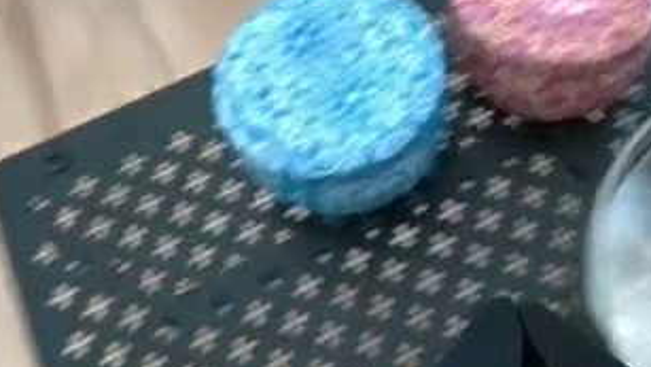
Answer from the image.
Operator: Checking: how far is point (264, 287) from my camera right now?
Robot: 8.0 in
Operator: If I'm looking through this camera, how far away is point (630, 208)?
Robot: 6.9 in
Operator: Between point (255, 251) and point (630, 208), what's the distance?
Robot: 4.3 in
